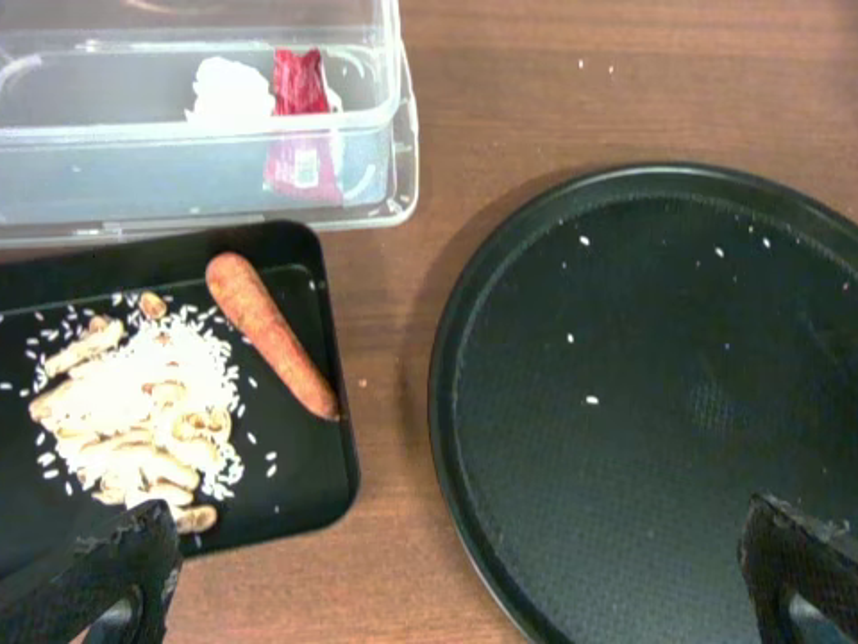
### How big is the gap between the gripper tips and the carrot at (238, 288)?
29.1 cm

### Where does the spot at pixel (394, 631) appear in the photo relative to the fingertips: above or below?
below

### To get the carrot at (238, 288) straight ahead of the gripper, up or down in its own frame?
down

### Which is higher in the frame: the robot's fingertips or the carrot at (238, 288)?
the carrot at (238, 288)

